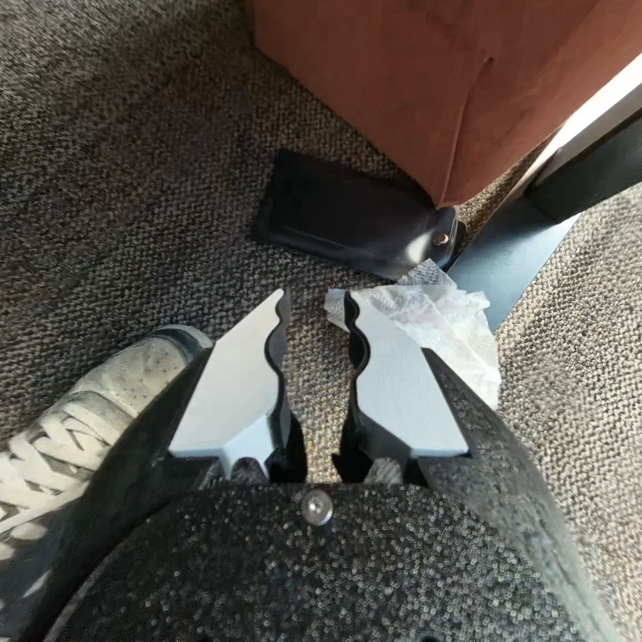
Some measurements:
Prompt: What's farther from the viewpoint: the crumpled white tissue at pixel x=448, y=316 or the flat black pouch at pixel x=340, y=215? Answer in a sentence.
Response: Between the crumpled white tissue at pixel x=448, y=316 and the flat black pouch at pixel x=340, y=215, the greater distance from the camera belongs to the flat black pouch.

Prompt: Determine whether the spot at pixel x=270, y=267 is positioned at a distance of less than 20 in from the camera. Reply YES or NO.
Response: YES

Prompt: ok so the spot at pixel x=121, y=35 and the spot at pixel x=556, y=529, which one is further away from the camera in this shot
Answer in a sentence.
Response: Of the two, the spot at pixel x=121, y=35 and the spot at pixel x=556, y=529, the farther is the spot at pixel x=121, y=35.

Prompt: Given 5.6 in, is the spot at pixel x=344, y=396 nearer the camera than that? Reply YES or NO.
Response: NO

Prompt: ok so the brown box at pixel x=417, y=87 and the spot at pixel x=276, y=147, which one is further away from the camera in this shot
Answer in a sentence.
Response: Of the brown box at pixel x=417, y=87 and the spot at pixel x=276, y=147, the one farther from the camera is the spot at pixel x=276, y=147.

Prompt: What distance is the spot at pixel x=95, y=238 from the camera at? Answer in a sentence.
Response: The spot at pixel x=95, y=238 appears at a camera distance of 10.9 in.

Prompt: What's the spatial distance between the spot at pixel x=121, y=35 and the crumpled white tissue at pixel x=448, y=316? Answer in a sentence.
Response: The direct distance between the spot at pixel x=121, y=35 and the crumpled white tissue at pixel x=448, y=316 works out to 18.6 in.

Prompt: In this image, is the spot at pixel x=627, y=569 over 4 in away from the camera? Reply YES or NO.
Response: YES

